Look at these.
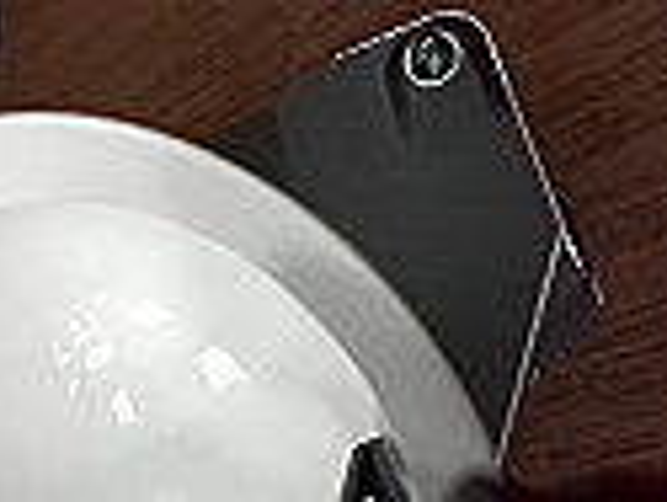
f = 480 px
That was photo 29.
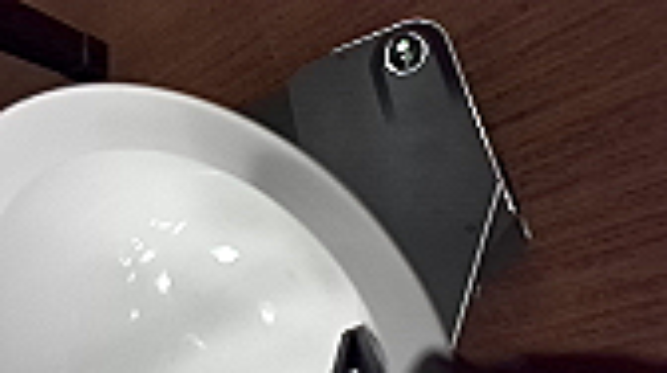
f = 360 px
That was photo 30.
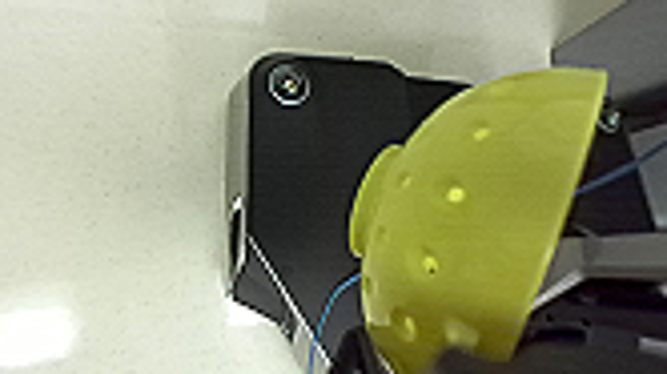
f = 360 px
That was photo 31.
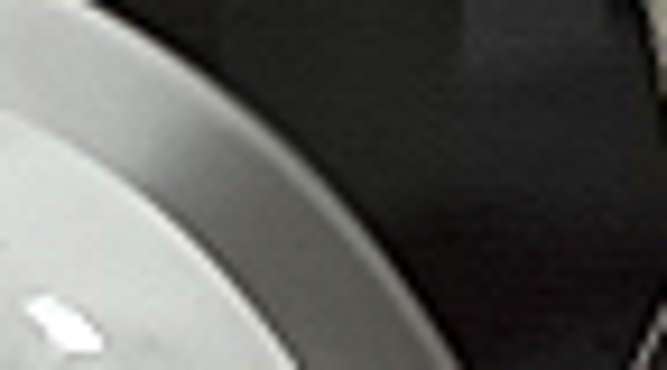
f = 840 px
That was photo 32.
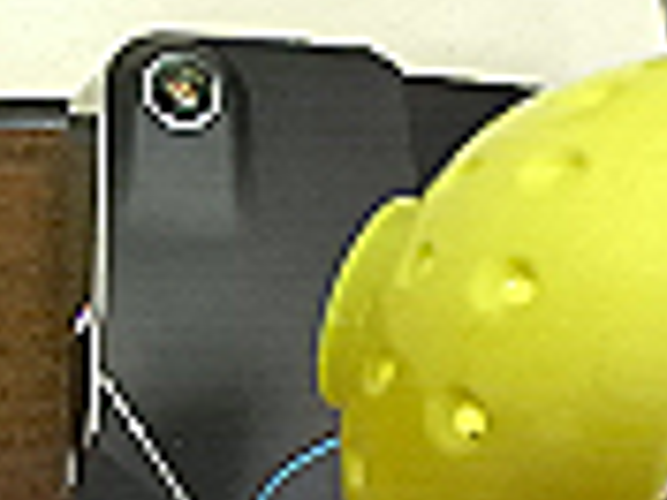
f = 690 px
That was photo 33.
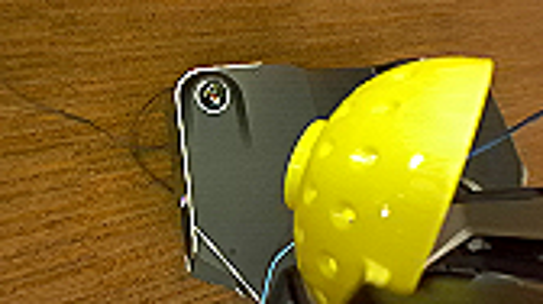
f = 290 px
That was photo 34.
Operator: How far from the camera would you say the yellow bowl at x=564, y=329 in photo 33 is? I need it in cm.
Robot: About 8.4 centimeters
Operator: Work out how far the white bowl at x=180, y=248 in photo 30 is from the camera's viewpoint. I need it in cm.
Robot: About 17.6 centimeters
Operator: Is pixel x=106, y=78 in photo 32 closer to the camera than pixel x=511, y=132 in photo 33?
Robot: No
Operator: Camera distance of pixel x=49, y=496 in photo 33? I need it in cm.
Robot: About 65.2 centimeters
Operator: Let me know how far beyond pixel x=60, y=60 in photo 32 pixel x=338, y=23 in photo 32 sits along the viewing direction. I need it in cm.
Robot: About 31.5 centimeters
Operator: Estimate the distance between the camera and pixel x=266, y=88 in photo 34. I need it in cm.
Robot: About 52.2 centimeters
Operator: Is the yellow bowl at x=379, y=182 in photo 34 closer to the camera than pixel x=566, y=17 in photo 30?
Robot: Yes
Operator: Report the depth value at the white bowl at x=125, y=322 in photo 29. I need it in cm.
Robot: About 16.5 centimeters
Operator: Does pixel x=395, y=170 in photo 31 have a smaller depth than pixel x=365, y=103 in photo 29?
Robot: Yes
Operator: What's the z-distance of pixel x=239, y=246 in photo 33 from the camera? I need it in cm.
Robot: About 45.8 centimeters
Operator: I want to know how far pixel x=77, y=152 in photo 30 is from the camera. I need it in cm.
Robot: About 15.8 centimeters
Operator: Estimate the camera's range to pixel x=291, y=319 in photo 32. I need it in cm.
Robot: About 14.2 centimeters
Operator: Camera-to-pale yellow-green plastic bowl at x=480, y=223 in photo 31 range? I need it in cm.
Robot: About 10.0 centimeters
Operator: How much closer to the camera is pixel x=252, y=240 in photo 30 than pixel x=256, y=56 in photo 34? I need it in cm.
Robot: 65.2 centimeters
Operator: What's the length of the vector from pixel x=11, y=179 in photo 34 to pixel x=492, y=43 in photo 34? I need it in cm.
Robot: About 136.7 centimeters
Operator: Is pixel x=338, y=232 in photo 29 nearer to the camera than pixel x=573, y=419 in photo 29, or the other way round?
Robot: Pixel x=338, y=232 in photo 29
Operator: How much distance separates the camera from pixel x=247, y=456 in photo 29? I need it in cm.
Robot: About 16.1 centimeters
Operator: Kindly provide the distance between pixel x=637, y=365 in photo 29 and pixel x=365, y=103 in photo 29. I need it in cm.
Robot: About 46.7 centimeters
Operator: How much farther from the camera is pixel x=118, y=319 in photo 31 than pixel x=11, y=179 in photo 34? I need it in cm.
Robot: 9.2 centimeters
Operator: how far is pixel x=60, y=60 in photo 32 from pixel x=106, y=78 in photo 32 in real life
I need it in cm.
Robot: About 0.9 centimeters
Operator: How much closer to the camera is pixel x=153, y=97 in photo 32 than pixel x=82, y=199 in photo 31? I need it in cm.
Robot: 54.7 centimeters
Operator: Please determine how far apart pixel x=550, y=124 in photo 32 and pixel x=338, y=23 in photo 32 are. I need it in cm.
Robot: About 12.2 centimeters
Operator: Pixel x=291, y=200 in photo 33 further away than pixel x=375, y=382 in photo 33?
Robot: Yes
